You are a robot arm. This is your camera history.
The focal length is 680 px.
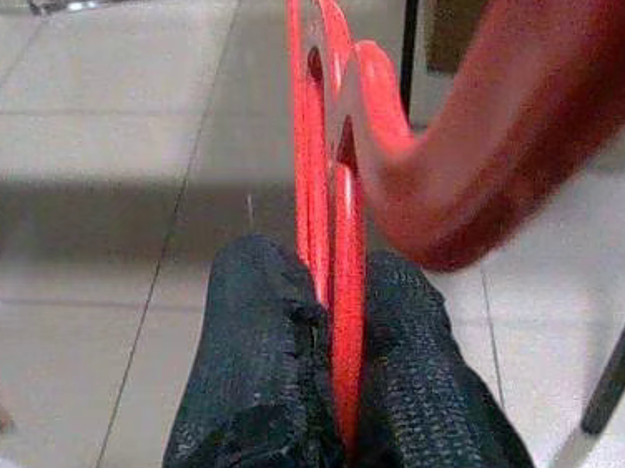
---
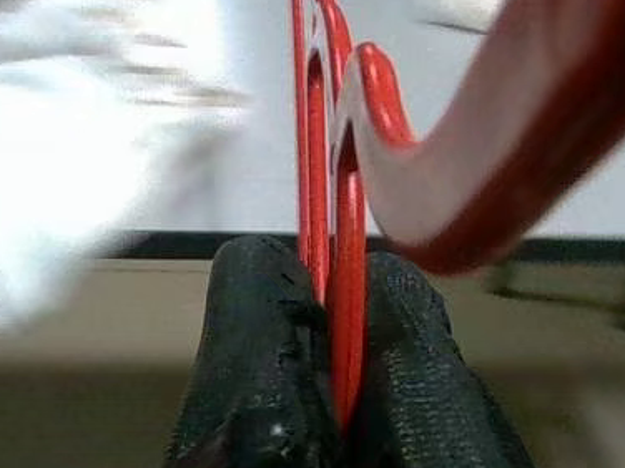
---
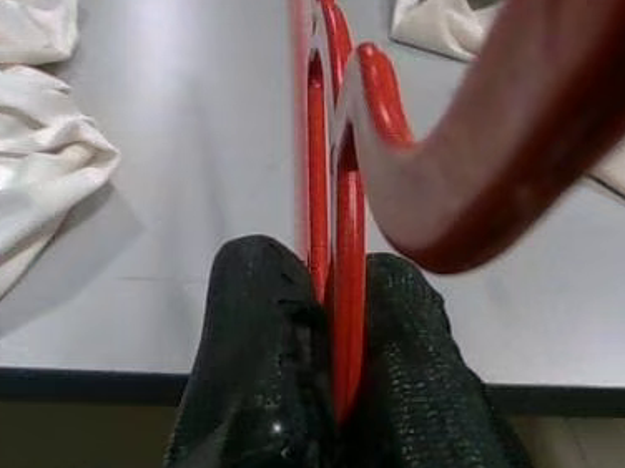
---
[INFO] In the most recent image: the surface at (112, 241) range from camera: 233 millimeters
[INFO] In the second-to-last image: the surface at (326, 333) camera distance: 71 millimeters
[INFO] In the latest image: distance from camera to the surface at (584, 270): 265 millimeters
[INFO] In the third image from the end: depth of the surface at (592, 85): 44 millimeters
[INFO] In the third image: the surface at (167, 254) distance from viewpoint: 232 millimeters
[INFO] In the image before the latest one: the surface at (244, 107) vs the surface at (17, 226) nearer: the surface at (17, 226)
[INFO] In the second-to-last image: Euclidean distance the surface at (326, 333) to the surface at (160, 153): 243 millimeters
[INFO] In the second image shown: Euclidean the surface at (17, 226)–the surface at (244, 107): 159 millimeters
